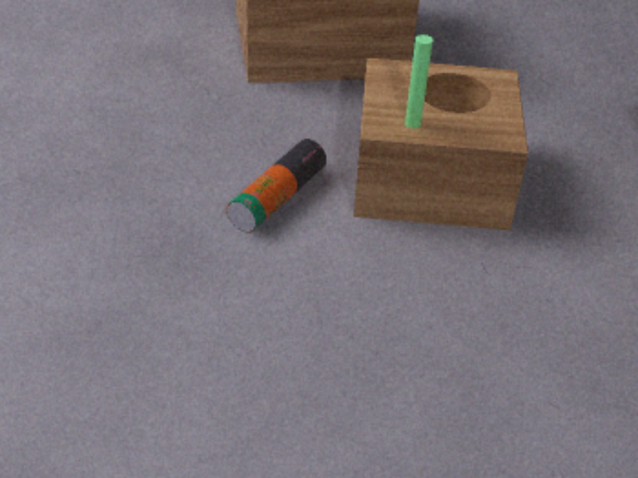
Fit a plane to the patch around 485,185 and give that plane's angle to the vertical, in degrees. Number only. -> 0
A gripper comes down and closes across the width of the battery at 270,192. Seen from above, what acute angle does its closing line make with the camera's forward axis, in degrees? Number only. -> 58
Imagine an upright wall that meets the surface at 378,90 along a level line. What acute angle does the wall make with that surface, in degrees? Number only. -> 90
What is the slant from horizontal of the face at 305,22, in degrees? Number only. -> 90
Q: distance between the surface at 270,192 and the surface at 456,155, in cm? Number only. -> 7.2
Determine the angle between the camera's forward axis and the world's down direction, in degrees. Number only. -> 49
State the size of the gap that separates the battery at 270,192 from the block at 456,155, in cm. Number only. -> 1.3
